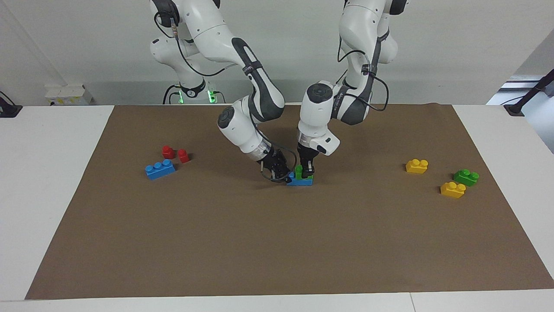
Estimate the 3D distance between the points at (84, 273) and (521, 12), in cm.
250.4
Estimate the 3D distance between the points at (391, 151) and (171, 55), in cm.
98.3
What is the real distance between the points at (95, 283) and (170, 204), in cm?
30.6
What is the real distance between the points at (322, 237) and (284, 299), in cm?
22.5
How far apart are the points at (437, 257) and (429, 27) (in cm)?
142.6
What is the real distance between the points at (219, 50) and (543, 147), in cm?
139.0
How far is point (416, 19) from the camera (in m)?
1.598
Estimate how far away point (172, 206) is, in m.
0.940
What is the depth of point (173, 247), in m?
0.858
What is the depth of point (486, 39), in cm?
172.7
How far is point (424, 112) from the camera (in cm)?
123.2
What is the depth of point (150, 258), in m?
0.837
